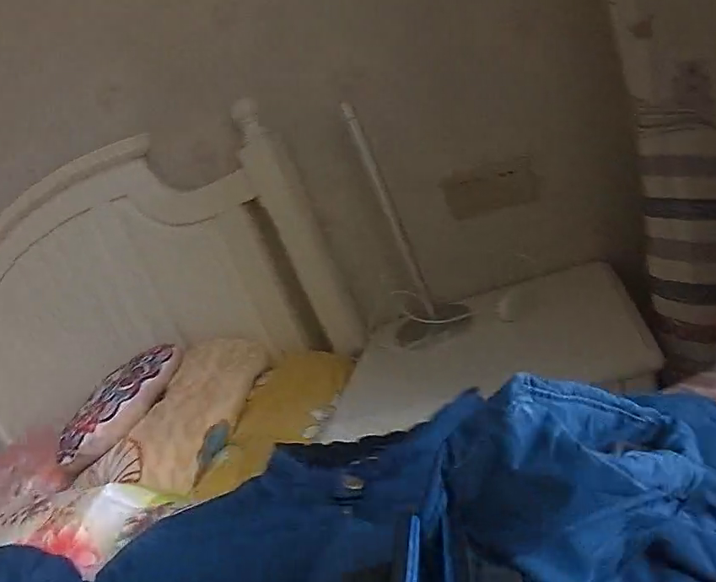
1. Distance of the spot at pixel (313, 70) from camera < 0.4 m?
No
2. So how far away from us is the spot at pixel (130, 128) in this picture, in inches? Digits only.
43.4
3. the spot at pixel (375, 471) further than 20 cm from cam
Yes
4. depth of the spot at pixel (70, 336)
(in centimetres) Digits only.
131.5
